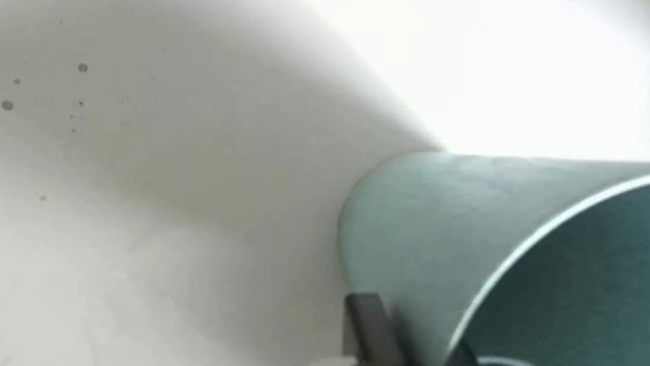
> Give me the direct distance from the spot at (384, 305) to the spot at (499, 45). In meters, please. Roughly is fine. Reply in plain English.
The estimated distance from the spot at (499, 45) to the spot at (384, 305) is 0.12 meters.
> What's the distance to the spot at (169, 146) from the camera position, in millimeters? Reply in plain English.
The camera sees the spot at (169, 146) at a depth of 242 millimeters.
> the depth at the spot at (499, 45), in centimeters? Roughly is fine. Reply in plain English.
In camera coordinates, the spot at (499, 45) has a depth of 26 centimeters.
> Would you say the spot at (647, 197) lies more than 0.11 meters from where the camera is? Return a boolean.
true
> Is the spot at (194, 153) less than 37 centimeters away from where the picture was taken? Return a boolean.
true
